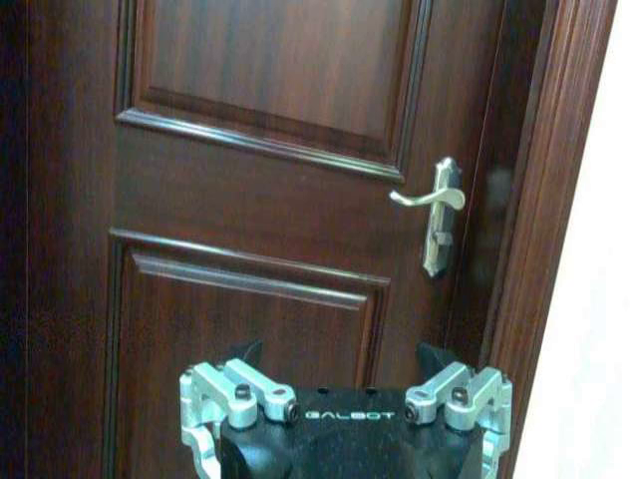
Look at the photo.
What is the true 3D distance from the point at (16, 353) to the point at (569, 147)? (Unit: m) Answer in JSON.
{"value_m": 0.843}
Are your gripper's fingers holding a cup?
No, they aren't
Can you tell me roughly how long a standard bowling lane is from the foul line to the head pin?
About 18.3 metres (60 feet)
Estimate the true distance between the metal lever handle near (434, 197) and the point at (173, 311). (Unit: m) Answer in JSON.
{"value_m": 0.443}
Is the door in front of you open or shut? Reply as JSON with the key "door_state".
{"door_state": "shut"}
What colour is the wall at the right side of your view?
White
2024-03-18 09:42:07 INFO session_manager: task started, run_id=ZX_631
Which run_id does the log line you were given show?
ZX_631
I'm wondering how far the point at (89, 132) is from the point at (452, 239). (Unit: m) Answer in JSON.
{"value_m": 0.583}
